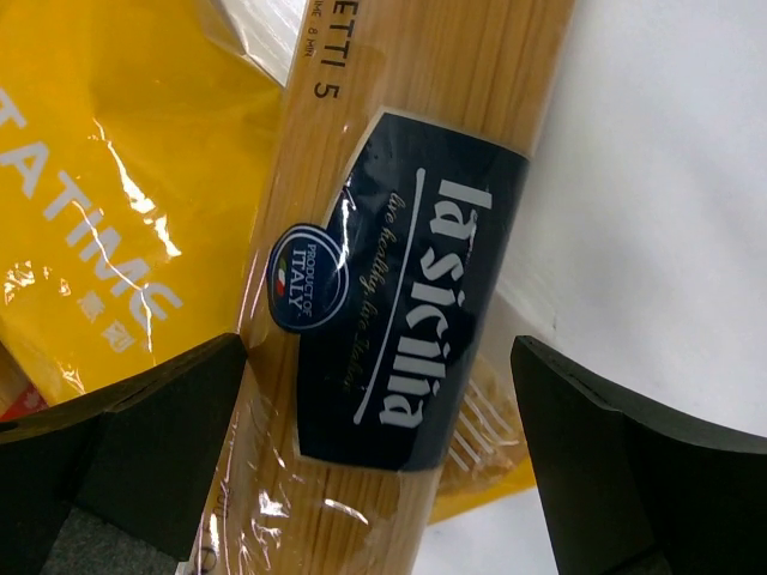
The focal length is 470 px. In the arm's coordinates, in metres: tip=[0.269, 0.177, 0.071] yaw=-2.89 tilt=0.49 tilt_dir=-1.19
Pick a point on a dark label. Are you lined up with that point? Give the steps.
Dark label: at (420, 227)
Where the gripper would land: (375, 344)
Error right in the picture: about 0.014 m
Error up in the picture: about 0.037 m
Picture right, in the arm's axes = (cos(yaw), sin(yaw)) = (cos(-2.89), sin(-2.89)) = (-0.969, -0.249)
Picture up, in the arm's axes = (-sin(yaw), cos(yaw)) = (0.249, -0.969)
Move = error right * picture right + error up * picture up = 0.014 * (-0.969, -0.249) + 0.037 * (0.249, -0.969) = (-0.004, -0.039) m
Goal = tip + move = (0.269, 0.177) + (-0.004, -0.039) = (0.265, 0.138) m
Length of the move = sqrt((-0.004)^2 + (-0.039)^2) = 0.039 m
Lined up (within 0.02 m)? 0.039 >= 0.02, so no
